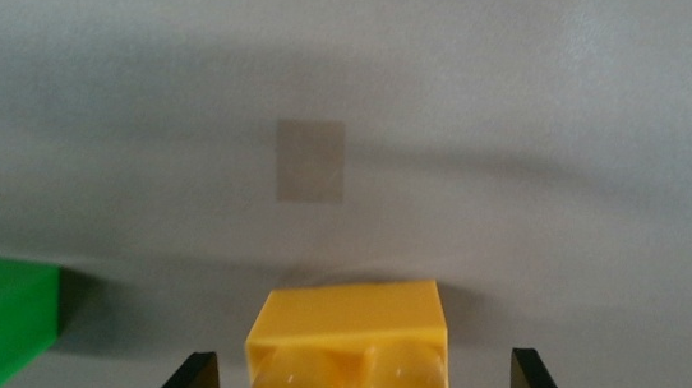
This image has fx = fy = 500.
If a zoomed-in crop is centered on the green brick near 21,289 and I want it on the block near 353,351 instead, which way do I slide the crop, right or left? right
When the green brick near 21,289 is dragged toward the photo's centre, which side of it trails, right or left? left
